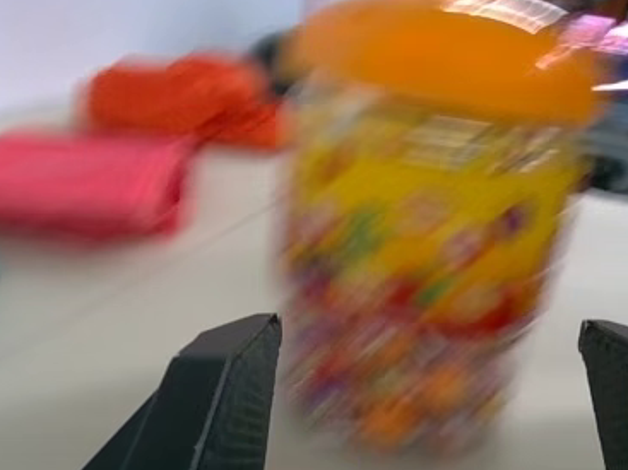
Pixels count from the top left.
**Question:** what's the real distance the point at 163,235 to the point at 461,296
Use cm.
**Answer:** 31.8

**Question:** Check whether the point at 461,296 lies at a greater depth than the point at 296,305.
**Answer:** no

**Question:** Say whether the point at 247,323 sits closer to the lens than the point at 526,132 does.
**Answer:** yes

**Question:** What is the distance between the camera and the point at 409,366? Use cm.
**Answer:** 30.2

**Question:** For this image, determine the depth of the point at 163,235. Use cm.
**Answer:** 54.2

